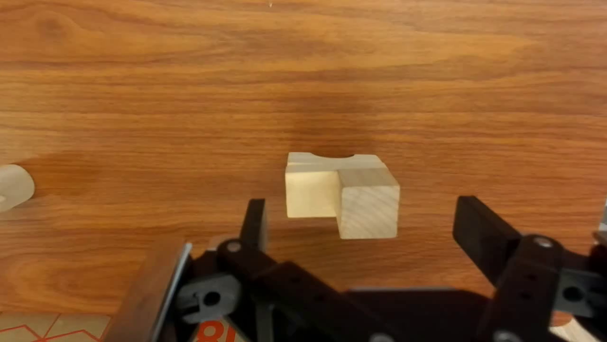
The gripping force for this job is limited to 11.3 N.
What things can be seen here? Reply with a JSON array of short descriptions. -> ["brown wood-grain surface", "pale wooden pieces", "dark gripper fingers", "pale rounded object at the left edge", "tan item with red markings"]
Say which is nearer to the lens: the point at x=560, y=159 or the block at x=369, y=204. -> the block at x=369, y=204
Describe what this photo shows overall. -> A dark gripper with two open fingers reaches in from the bottom of the view over a surface with brown wood grain. Pale wooden pieces sit together between and just beyond the fingers, and a pale rounded object is partly visible at the left edge. Part of a tan item with red markings shows in the lower left corner.
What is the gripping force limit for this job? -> 11.3 N
